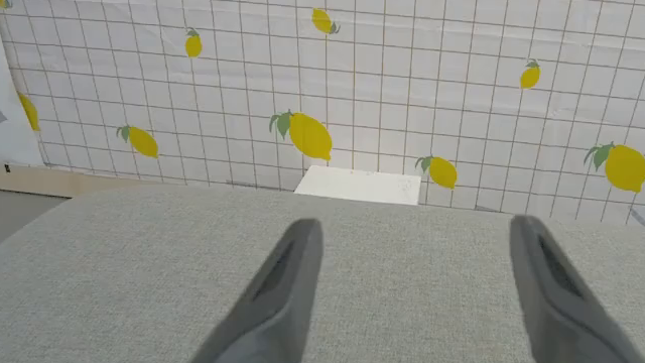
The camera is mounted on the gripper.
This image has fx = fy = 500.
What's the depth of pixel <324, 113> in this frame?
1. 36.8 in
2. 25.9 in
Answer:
1.
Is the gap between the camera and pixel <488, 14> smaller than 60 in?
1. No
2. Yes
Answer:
2.
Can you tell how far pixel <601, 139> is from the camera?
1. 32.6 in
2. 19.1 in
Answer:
1.
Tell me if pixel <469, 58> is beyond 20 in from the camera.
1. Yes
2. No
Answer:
1.
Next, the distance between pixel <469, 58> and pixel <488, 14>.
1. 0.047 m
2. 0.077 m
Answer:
2.
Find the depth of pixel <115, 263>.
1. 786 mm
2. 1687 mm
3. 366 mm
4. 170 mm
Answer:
3.
